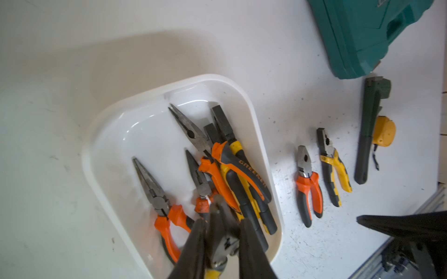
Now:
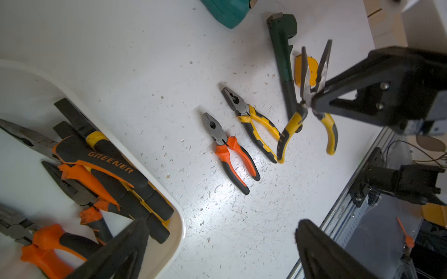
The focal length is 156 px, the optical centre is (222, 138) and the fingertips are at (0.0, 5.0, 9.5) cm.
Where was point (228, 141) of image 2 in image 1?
[312, 175]
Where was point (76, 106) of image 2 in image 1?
[227, 115]
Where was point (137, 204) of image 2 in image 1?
[253, 214]
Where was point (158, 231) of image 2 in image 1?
[262, 242]
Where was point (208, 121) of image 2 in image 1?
[303, 154]
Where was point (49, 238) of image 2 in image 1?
[180, 217]
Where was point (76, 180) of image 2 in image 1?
[210, 175]
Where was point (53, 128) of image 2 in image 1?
[203, 127]
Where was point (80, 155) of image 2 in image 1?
[233, 160]
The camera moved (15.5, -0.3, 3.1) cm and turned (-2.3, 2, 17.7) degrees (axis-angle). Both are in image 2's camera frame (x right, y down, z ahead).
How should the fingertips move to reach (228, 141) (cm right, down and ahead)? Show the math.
Same point in image 1: (312, 175)
Lens distortion: small
Corrected for the turn = (312, 175) rotated by (2.3, -2, -17.7) degrees = (310, 140)
Disparity in x = 310 - 228 = 82 px
Pixels from centre = 310 - 222 = 88 px
Depth = (focal length * move right - pixels from centre * move ahead) / disparity = (156 * 15.5 - 88 * 3.1) / 82 = (2418 - 272.8) / 82 = 2145.2 / 82 = 26.2 cm
Right of the camera = (x - centre x) * depth / focal length = (228 - 222) * 26.2 / 156 = 1.0 cm
Down from the camera = (y - centre y) * depth / focal length = (141 - 138) * 26.2 / 156 = 0.5 cm
From the fingertips = (right, down, depth) - fingertips = (1.0, 0.5, 26.2) - (0.0, 5.0, 9.5) = (1.0, -4.5, 16.7) cm
Between the fingers? no
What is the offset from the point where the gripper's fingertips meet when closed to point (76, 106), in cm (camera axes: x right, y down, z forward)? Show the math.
Same point in image 1: (227, 115)
Lens distortion: small
Corrected for the turn = (227, 115) rotated by (2.3, -2, -17.7) degrees = (213, 109)
Disparity in x = 213 - 76 = 137 px
Pixels from centre = 213 - 222 = -9 px
Depth = (focal length * move right - pixels from centre * move ahead) / disparity = (156 * 15.5 - (-9) * 3.1) / 137 = (2418 - (-27.9)) / 137 = 2445.9 / 137 = 17.9 cm
Right of the camera: about -16.8 cm
Down from the camera: about -3.4 cm
From the fingertips = (right, down, depth) - fingertips = (-16.8, -3.4, 17.9) - (0.0, 5.0, 9.5) = (-16.8, -8.4, 8.4) cm
Between the fingers? no
